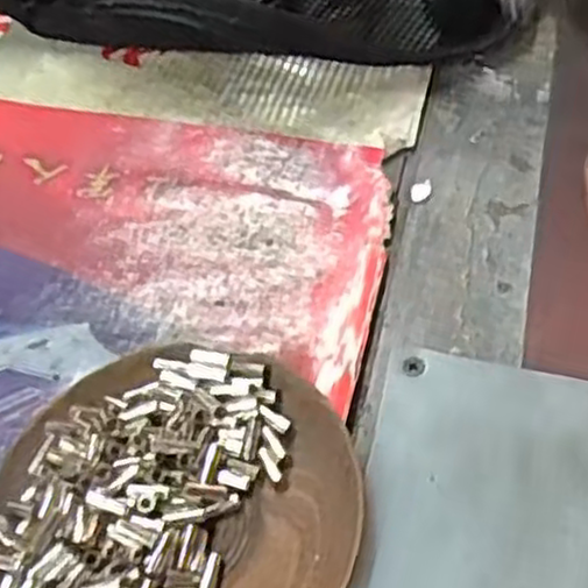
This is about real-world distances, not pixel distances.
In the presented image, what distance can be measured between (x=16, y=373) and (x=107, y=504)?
0.250 ft

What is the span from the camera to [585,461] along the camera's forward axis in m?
0.271

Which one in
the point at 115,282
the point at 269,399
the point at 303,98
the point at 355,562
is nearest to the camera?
the point at 355,562

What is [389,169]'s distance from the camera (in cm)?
35.2

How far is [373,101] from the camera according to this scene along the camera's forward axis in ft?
1.227

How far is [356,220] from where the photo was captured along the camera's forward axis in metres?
0.341

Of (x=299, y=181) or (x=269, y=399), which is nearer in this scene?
(x=269, y=399)

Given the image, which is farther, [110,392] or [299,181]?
[299,181]

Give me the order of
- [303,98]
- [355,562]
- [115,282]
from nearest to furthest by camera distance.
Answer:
[355,562]
[115,282]
[303,98]

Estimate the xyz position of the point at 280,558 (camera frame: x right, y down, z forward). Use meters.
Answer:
(-0.004, 0.082, 0.268)

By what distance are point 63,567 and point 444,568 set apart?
0.113 m

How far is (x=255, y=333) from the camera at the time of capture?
0.318m

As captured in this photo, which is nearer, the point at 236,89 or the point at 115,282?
the point at 115,282

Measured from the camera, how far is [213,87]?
0.391m

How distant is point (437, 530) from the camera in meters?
0.262

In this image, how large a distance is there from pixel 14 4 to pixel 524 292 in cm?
27.0

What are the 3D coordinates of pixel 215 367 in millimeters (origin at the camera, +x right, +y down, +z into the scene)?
(-26, 25, 296)

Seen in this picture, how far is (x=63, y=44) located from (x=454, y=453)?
10.74 inches

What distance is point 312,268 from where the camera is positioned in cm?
33.2

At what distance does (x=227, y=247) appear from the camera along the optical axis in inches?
13.48

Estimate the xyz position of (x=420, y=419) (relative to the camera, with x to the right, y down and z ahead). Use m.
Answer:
(0.043, 0.042, 0.284)

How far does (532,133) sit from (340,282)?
0.110m

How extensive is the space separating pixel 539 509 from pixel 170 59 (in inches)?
10.34
